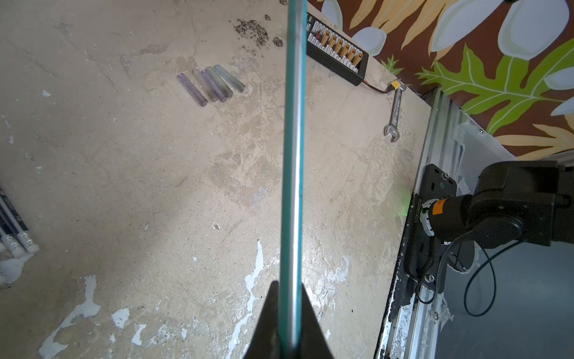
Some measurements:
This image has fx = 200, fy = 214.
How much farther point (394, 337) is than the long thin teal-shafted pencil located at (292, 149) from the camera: 22 cm.
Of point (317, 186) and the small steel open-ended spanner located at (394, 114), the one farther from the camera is the small steel open-ended spanner located at (394, 114).
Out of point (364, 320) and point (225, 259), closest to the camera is point (225, 259).
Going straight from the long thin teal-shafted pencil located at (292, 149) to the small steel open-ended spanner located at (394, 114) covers 41 cm.
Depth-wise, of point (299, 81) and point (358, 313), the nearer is point (299, 81).
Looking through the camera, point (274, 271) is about 25 cm away.
